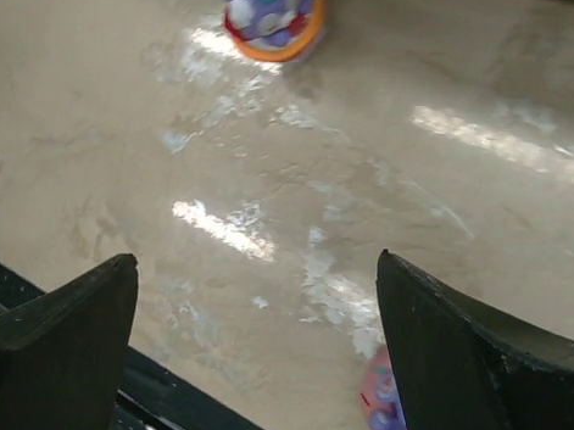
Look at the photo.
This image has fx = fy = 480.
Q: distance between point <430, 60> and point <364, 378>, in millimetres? about 178 millimetres
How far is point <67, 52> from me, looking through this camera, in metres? about 0.329 metres
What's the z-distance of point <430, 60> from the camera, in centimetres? about 25.8 centimetres
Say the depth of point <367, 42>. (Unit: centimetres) about 26.8 centimetres
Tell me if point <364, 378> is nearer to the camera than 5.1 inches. no
